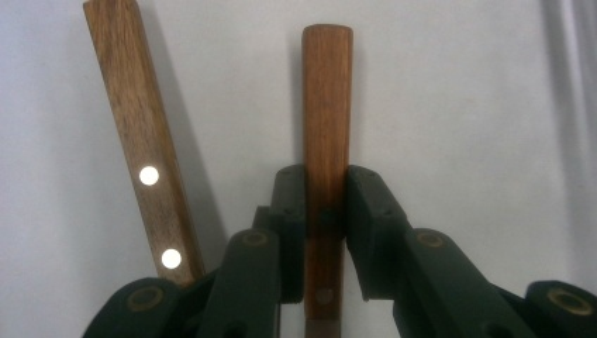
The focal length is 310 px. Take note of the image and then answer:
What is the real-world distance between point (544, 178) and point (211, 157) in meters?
0.13

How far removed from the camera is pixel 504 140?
115mm

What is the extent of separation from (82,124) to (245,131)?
58 millimetres

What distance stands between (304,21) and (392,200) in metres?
0.07

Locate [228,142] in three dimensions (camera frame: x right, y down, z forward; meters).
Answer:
(-0.025, -0.010, 0.111)

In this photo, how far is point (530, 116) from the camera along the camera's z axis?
0.12m

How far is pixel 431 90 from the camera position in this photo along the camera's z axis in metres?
0.11

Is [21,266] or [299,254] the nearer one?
[299,254]

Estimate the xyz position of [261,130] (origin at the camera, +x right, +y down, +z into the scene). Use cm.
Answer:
(-1.3, -1.4, 11.1)

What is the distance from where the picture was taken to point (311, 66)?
0.272 feet

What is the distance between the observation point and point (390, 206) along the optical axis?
2.90 inches

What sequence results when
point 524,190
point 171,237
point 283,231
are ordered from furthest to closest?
point 524,190 > point 171,237 > point 283,231

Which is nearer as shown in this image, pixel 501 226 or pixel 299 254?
pixel 299 254

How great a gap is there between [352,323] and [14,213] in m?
0.13

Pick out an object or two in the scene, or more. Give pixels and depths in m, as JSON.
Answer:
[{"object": "brown wooden utensil handle", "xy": [324, 99], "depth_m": 0.084}, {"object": "riveted wooden handle", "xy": [140, 141], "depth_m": 0.096}]

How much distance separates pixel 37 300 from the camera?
11.1 centimetres

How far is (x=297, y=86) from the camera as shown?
0.11 meters

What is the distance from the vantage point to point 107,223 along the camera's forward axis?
0.362ft
